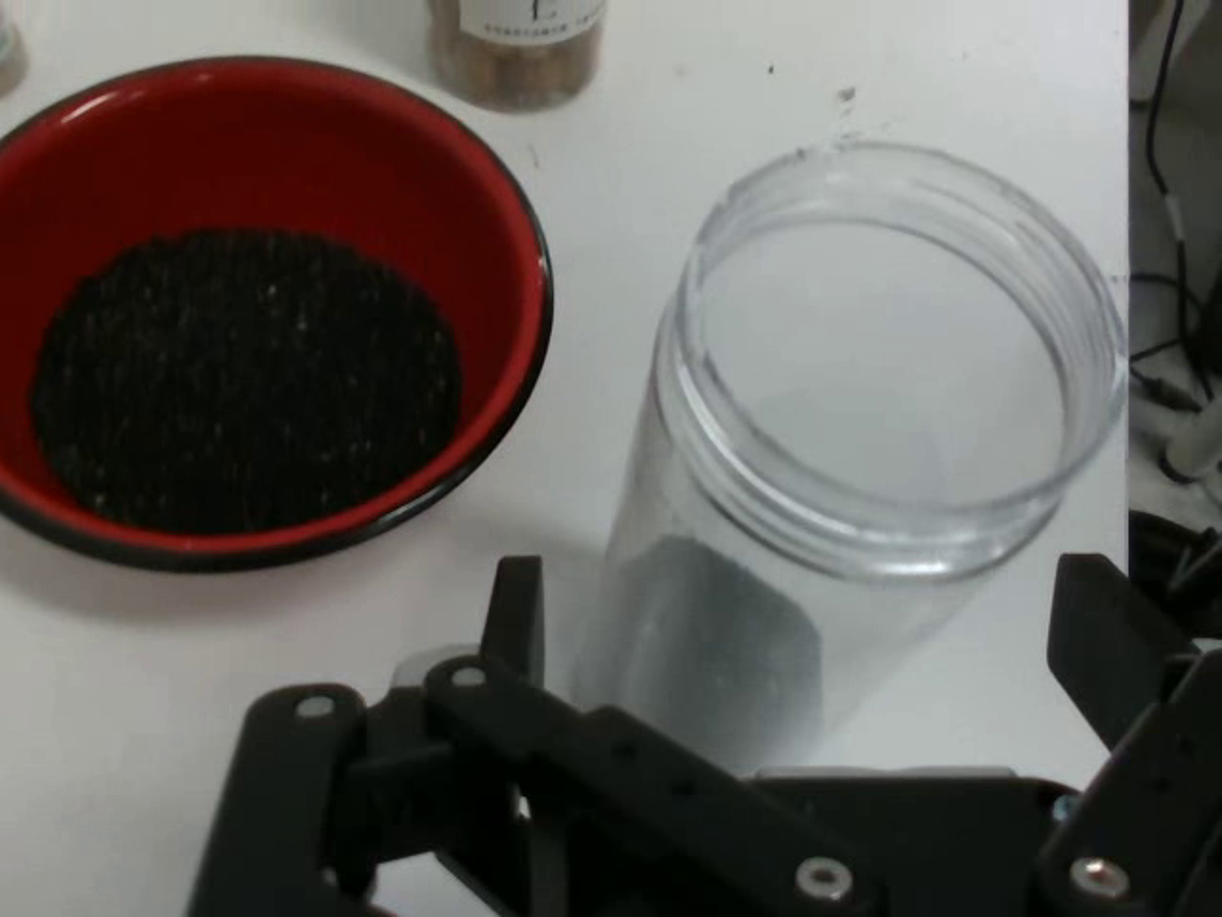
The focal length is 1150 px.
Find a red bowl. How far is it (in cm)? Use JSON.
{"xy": [235, 142], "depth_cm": 33.4}
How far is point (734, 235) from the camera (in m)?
0.158
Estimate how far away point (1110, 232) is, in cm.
40.9
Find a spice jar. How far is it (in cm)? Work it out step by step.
Location: (510, 56)
Opposite edges: (432, 55), (596, 55)
Apparent size = 596 - 432 = 164 px
Actual size ~ 5.6 cm
Distance from the camera = focal length * actual size / apparent size = 1150 * 5.6 / 164 = 39.3 cm
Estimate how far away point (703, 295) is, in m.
0.155
